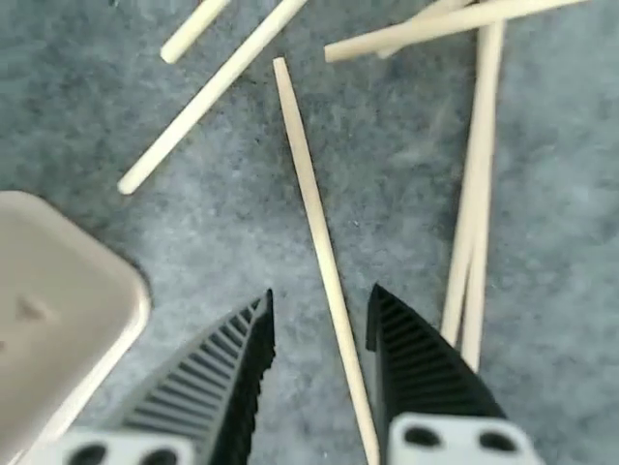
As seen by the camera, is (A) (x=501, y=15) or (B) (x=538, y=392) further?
(B) (x=538, y=392)

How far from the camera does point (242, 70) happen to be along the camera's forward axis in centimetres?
14.9

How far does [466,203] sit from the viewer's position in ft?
0.501

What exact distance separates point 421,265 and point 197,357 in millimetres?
92

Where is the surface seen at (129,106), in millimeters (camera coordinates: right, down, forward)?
(-63, -44, 153)

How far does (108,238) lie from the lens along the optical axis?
16.2 cm

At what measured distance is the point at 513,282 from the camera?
15.8 centimetres

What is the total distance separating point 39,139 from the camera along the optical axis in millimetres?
156

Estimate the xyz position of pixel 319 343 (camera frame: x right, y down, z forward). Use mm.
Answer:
(4, 42, 167)

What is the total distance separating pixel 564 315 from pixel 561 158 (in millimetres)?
57

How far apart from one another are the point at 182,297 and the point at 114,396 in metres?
0.051

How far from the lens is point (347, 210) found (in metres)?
0.157

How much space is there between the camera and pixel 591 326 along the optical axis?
0.526ft

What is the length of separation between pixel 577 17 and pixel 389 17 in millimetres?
61

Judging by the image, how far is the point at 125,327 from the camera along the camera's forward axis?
158 mm

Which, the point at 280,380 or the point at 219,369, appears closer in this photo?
the point at 219,369

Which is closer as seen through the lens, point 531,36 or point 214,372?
point 214,372

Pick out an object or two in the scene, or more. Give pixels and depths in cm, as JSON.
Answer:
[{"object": "tabletop", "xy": [193, 237], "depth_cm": 16.1}]
